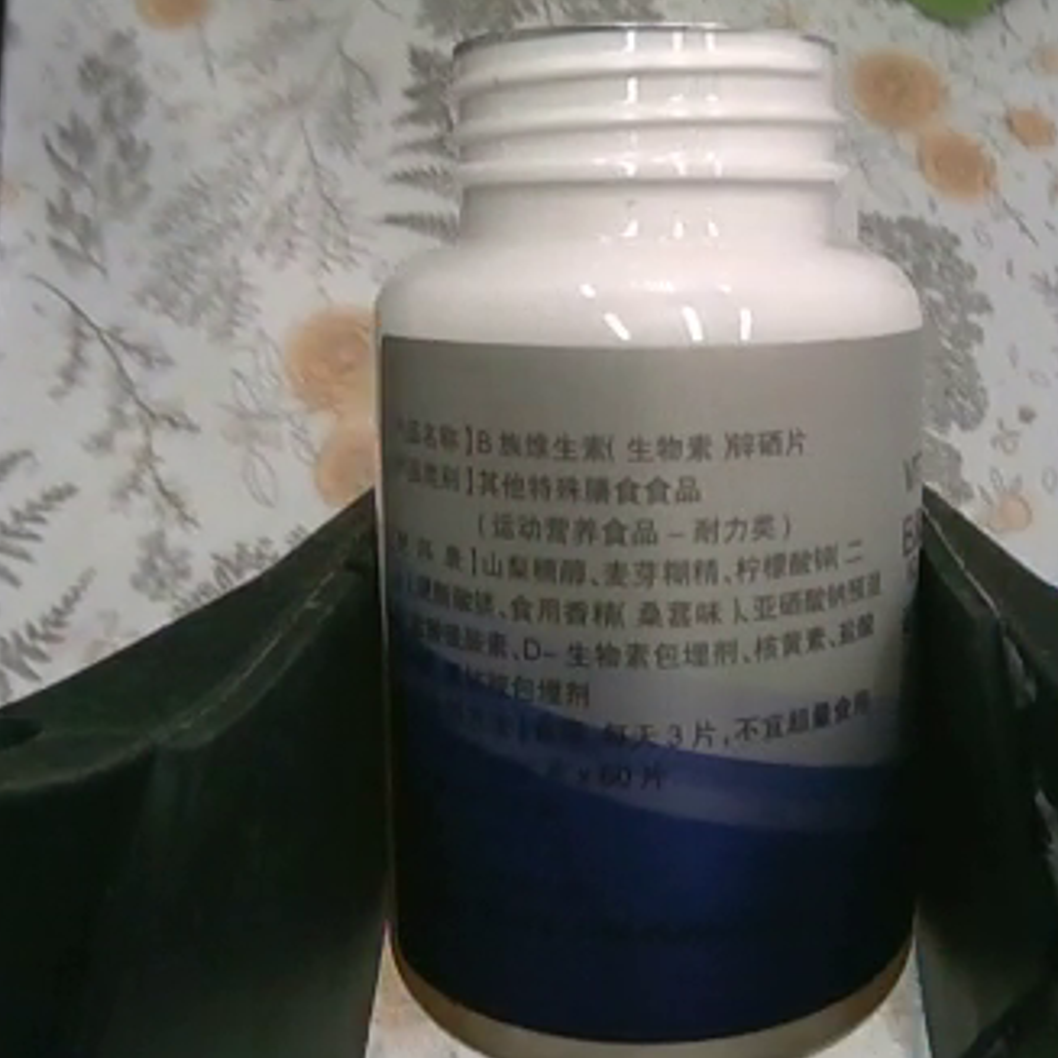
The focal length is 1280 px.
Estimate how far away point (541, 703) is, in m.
0.098
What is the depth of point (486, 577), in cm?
9.9
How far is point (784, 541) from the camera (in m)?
0.099
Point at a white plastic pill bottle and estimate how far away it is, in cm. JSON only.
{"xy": [655, 373], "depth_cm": 9.5}
